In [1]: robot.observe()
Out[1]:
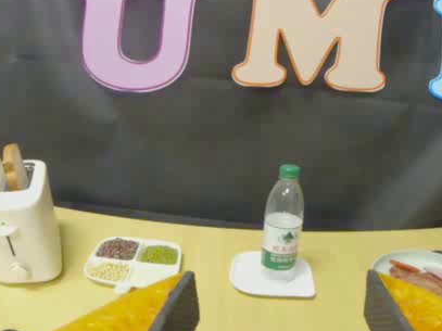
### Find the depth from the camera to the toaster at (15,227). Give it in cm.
45.1

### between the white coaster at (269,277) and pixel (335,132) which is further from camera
pixel (335,132)

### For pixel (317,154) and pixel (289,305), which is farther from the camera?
pixel (317,154)

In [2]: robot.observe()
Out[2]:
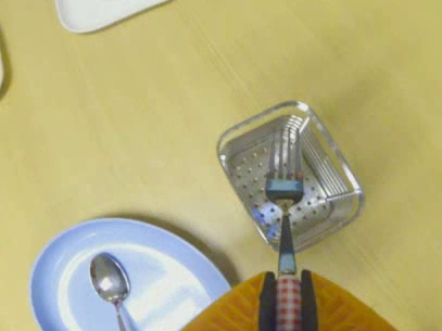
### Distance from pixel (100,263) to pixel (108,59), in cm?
23.9

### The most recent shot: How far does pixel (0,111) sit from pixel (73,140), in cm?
11.6

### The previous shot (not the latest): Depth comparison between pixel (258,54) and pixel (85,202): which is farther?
pixel (85,202)

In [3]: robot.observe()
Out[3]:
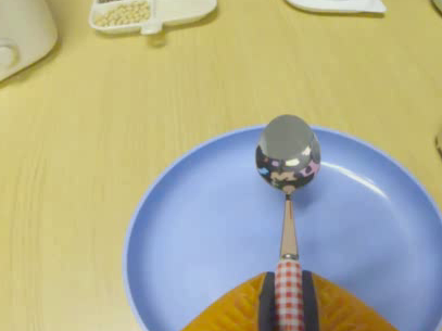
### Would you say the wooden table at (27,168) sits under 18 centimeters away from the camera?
Nope.

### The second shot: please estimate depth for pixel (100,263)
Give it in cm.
31.0

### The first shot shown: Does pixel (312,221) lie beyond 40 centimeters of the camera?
Yep.

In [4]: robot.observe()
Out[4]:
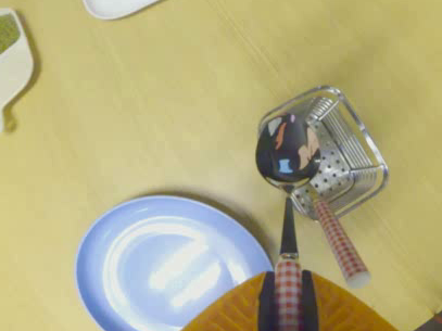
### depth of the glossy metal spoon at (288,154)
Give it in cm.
18.9

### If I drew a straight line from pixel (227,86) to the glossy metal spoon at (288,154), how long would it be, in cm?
20.1

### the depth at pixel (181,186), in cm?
36.2

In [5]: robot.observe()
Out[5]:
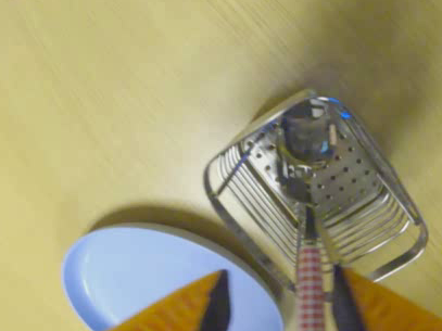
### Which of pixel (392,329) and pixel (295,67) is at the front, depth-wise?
pixel (392,329)

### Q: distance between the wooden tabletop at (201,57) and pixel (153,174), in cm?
10.9

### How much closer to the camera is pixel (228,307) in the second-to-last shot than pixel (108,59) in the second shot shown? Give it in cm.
24.6

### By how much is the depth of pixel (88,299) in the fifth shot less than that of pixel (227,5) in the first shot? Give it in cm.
38.9

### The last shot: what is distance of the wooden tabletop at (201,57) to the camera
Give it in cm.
24.6

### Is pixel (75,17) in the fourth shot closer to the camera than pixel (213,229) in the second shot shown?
Nope.

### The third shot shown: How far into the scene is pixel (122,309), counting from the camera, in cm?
20.9

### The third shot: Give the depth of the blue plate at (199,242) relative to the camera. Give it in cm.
22.7

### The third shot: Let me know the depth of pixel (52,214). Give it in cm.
25.1

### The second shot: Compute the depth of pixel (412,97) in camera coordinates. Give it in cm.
33.7

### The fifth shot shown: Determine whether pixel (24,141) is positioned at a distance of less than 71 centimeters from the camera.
Yep.

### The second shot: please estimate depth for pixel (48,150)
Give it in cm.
34.5

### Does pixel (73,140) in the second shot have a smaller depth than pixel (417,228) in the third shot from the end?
Nope.

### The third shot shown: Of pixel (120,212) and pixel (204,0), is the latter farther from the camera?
Yep.

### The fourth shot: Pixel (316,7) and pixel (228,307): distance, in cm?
38.4

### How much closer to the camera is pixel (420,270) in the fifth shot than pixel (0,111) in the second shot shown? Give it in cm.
9.6

